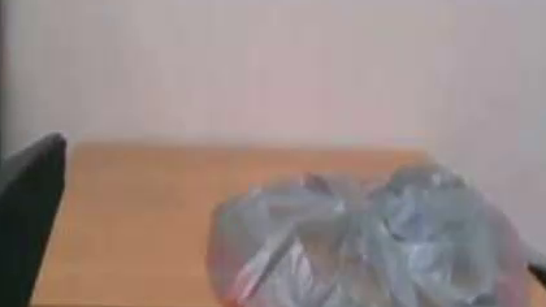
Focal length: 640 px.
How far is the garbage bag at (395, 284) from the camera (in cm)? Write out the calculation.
Actual size: about 20.7 cm
Opposite edges: (223, 301), (527, 272)
Size in pixels = sqrt((527 - 223)^2 + (301 - 272)^2) = 305 px
Depth = focal length * actual size / size in pixels = 640 * 20.7 / 305 = 43.4 cm
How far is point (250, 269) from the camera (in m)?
0.400
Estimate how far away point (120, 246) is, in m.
0.473
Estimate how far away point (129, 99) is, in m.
0.725
